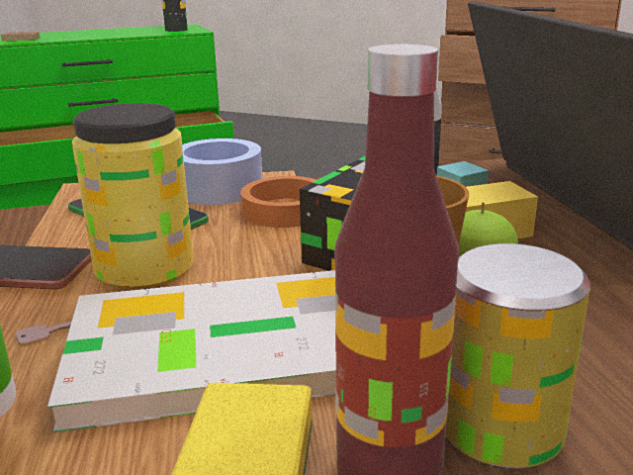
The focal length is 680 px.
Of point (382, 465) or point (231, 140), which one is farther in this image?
point (231, 140)

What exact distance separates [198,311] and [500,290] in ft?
0.818

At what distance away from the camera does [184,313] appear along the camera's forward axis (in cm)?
51.1

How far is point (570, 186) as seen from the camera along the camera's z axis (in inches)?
28.33

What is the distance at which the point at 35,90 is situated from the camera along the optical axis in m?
2.130

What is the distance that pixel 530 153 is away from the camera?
2.587 ft

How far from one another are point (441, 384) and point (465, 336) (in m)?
0.035

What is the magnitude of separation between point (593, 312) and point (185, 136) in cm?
178.1

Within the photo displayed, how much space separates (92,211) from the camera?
563mm

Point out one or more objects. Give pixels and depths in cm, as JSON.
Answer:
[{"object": "can", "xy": [514, 353], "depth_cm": 34.7}, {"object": "key", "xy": [38, 333], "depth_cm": 52.0}, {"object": "book", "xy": [193, 346], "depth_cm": 46.9}]

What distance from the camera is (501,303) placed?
1.116 feet

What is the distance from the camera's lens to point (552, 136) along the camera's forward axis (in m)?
0.713

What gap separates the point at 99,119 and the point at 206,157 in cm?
28.9

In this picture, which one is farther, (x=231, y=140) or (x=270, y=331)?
(x=231, y=140)

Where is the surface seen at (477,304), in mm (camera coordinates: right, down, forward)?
(83, 34, 349)

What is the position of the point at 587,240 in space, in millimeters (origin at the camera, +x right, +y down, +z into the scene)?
(267, 3, 664)

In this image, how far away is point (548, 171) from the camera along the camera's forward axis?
75.9 cm

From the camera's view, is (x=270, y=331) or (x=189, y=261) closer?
(x=270, y=331)
